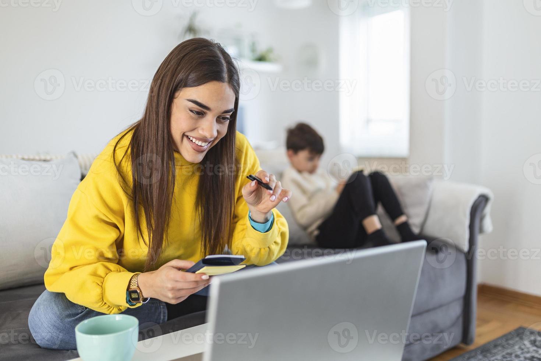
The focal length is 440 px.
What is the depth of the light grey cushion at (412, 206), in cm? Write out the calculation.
Opposite edges: (398, 173), (398, 241)
Real span ≈ 34.0 cm
Span in the image = 241 − 173 = 68 px
Distance = focal length × real span / span in the image = 440 × 34.0 / 68 = 220.0 cm
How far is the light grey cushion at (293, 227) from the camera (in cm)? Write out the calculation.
Opposite edges: (279, 204), (310, 245)
Real span ≈ 25.3 cm
Span in the image = √((310 − 279)² + (245 − 204)²) = 51 px
Distance = focal length × real span / span in the image = 440 × 25.3 / 51 = 218.3 cm
